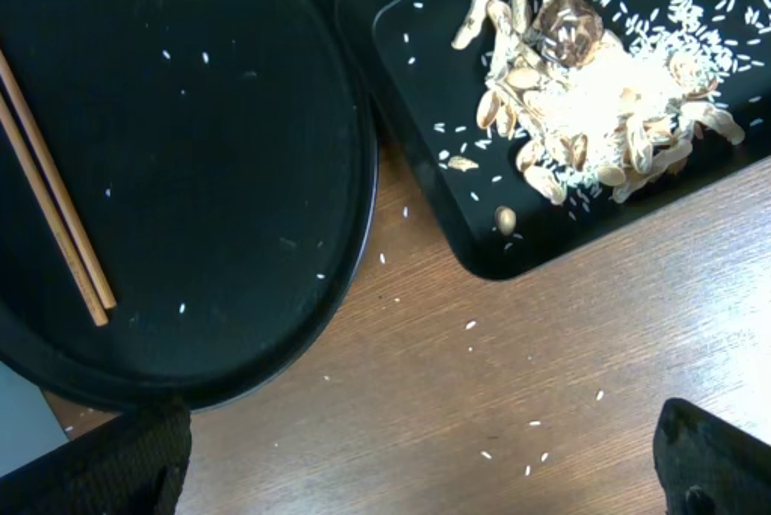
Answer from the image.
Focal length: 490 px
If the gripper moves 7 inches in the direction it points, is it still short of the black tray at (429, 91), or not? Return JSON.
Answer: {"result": true}
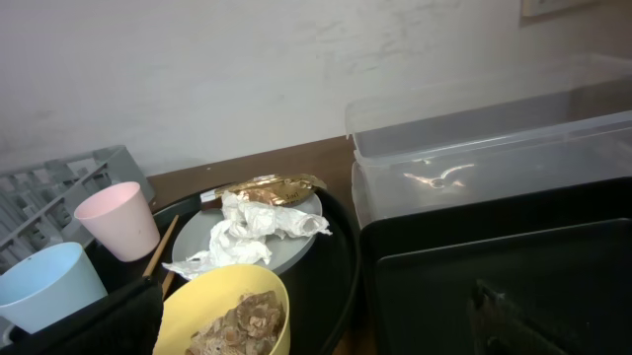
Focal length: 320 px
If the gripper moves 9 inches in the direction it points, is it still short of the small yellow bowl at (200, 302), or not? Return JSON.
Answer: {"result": false}
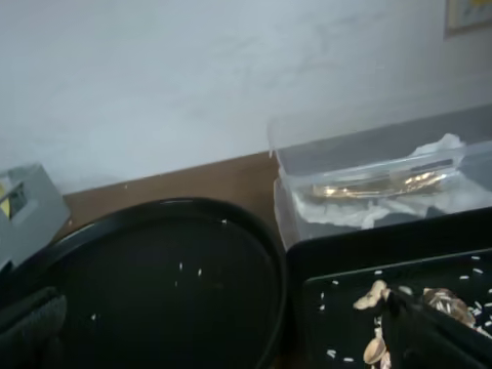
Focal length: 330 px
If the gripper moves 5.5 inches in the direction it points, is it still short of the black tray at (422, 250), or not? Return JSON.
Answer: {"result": true}
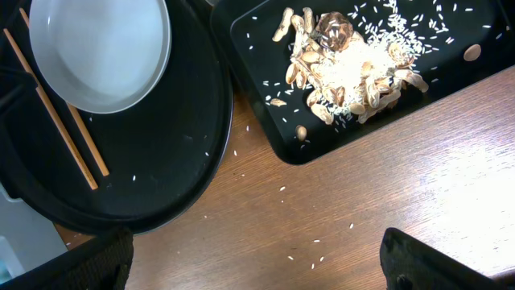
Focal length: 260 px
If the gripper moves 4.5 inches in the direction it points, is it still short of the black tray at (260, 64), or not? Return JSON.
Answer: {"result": true}
